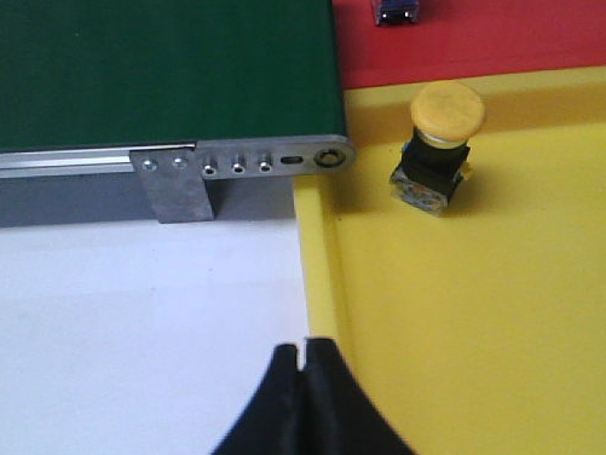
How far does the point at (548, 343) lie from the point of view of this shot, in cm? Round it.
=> 31cm
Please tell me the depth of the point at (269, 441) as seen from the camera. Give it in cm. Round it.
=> 8cm
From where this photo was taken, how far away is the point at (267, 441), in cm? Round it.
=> 8cm
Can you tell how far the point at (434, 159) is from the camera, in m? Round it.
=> 0.32m
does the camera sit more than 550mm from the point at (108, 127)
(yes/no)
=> no
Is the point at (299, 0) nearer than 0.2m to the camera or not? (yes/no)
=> no
